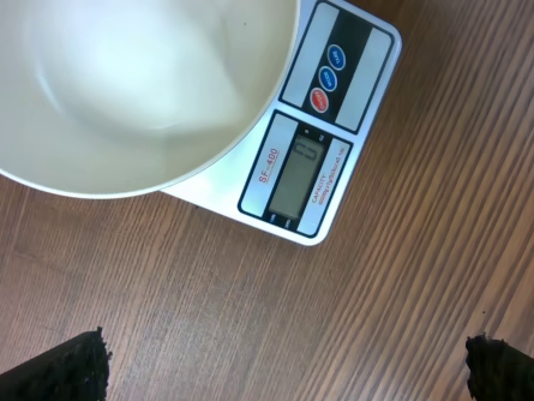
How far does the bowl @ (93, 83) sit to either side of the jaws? 0.12 m to the left.
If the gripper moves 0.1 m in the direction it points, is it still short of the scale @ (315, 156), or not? Yes
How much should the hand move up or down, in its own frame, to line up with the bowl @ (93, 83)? Target offset 0.04 m up.
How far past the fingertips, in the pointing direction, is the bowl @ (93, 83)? Around 0.17 m forward.
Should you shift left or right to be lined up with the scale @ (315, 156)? Right.
